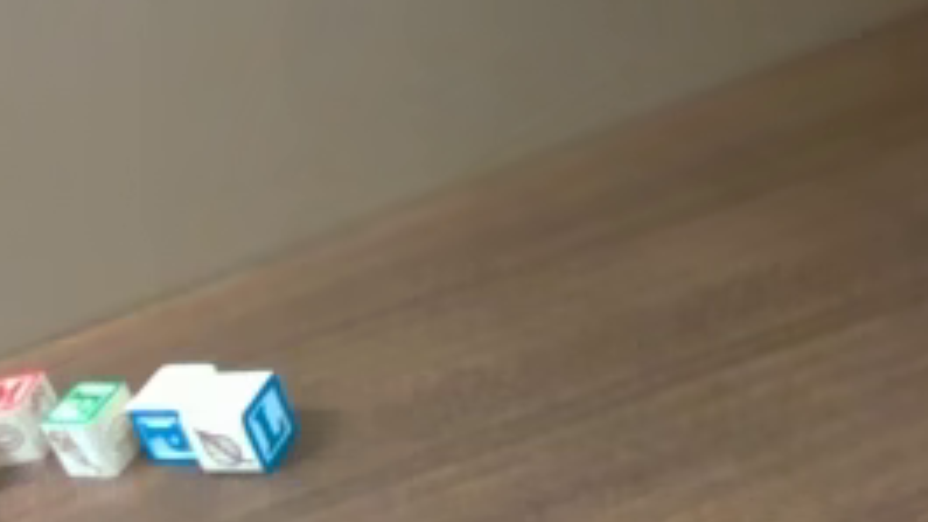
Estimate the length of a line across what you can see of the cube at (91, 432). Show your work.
True span ≈ 3.9 cm
Edge pixels: (91, 383), (91, 474)
Span in pixels = 474 - 383 = 91 px
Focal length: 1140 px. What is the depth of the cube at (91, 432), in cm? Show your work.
Depth = focal length × true span / span in pixels = 1140 × 3.9 / 91 = 48.9 cm
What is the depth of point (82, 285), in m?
0.63
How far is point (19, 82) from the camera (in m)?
0.58
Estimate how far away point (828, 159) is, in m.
0.54
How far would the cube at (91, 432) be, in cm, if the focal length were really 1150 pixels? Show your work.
Depth = focal length × true span / span in pixels = 1150 × 3.9 / 91 = 49.3 cm
